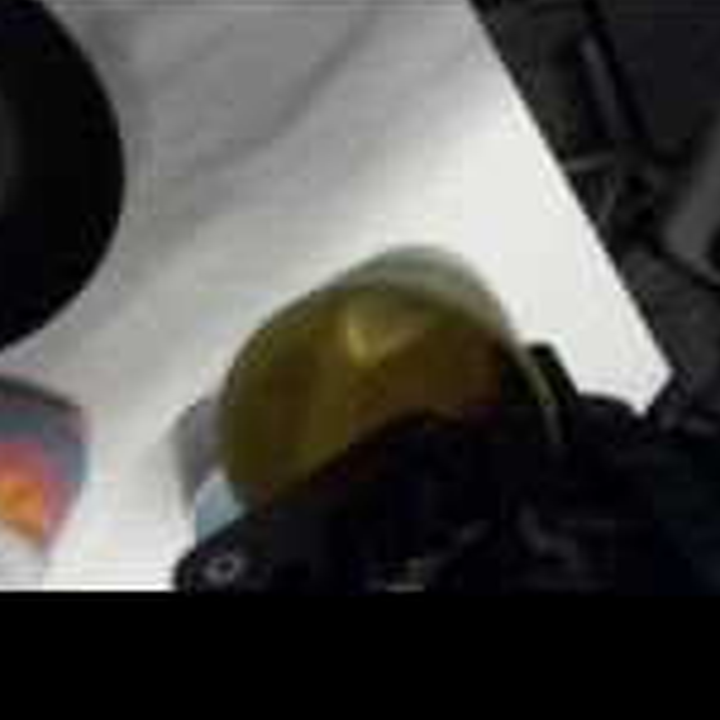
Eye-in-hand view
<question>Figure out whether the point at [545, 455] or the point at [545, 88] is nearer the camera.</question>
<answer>point at [545, 455]</answer>
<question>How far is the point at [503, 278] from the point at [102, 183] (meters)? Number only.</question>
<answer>0.313</answer>
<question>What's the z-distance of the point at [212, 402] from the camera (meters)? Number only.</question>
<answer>0.389</answer>
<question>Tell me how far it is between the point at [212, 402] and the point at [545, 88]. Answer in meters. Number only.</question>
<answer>1.258</answer>
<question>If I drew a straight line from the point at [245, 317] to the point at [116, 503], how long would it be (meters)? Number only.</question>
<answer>0.141</answer>
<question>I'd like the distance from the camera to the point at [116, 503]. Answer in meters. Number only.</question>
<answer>0.395</answer>
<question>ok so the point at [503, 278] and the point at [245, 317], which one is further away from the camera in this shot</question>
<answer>point at [503, 278]</answer>
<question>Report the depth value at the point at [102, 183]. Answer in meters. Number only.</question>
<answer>0.273</answer>
